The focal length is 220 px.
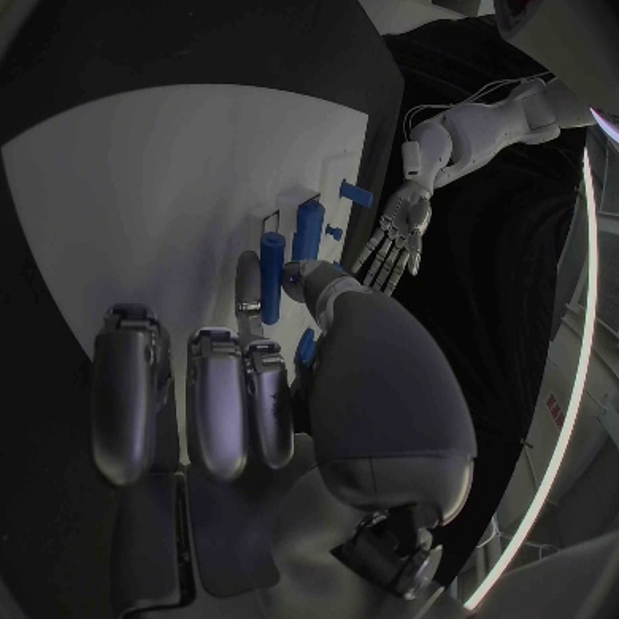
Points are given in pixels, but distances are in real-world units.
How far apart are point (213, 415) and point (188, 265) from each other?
2.80 inches

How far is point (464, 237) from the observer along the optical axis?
0.826 meters

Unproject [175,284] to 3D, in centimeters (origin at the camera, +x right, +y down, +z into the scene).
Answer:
(-7.0, -1.1, 9.9)

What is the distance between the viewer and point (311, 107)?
0.151 metres

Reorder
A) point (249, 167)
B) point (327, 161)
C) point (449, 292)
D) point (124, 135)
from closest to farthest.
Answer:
1. point (124, 135)
2. point (249, 167)
3. point (327, 161)
4. point (449, 292)

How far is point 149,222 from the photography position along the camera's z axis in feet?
0.242

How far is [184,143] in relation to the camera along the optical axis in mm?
74

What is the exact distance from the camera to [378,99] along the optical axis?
30.9 cm

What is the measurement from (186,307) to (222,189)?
0.058 m

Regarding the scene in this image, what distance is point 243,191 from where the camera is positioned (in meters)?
0.121

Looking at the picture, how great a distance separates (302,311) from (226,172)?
8.73 inches

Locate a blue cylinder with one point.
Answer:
(275, 275)

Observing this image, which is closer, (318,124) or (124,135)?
(124,135)

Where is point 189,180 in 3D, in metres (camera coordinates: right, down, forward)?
(-0.056, -0.050, 0.085)

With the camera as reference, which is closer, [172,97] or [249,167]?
[172,97]

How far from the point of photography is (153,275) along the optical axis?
8.4 cm

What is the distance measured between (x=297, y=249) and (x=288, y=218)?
2.5 cm

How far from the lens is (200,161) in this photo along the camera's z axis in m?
0.086
